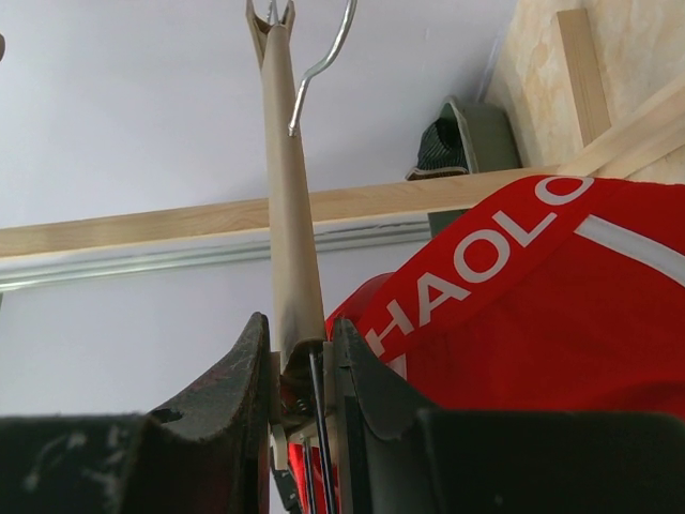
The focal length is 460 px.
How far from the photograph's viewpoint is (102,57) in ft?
1.660

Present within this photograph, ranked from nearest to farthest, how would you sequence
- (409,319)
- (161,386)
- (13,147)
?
(409,319), (13,147), (161,386)

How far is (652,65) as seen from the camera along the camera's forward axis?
0.302 m

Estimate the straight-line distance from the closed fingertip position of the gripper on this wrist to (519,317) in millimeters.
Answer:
76

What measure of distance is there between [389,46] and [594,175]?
30.7cm

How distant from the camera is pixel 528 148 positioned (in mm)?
501

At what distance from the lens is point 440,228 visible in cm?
73.8

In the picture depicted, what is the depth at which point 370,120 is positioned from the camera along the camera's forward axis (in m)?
0.653

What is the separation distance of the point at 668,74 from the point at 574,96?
0.239 ft

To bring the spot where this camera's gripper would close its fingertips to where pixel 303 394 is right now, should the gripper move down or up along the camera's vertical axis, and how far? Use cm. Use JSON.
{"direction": "down", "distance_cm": 1.9}

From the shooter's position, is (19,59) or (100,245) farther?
(19,59)

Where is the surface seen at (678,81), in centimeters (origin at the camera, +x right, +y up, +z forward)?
(15.7, 8.2, 22.1)

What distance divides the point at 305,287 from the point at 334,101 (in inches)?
20.17

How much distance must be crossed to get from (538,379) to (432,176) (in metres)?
0.597

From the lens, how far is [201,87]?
562 millimetres

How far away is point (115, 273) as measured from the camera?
36.54 inches

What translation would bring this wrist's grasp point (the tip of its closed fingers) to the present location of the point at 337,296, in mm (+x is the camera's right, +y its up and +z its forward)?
(0, -55, 756)

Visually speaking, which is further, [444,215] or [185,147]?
[444,215]

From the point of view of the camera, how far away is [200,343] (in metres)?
0.870

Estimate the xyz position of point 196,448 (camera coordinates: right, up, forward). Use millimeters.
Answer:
(-14, -18, 42)

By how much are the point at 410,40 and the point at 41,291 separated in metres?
0.858

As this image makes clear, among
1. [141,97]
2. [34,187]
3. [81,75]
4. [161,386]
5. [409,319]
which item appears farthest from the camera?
[161,386]

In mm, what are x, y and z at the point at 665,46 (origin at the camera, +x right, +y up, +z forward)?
(198, 129, 290)

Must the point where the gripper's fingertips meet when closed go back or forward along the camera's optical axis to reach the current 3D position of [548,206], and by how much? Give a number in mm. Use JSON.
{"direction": "forward", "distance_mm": 27}

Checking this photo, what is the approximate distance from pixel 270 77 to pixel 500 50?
42.3 cm

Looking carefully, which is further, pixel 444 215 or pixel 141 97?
pixel 444 215

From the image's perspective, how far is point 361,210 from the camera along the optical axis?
1.116ft
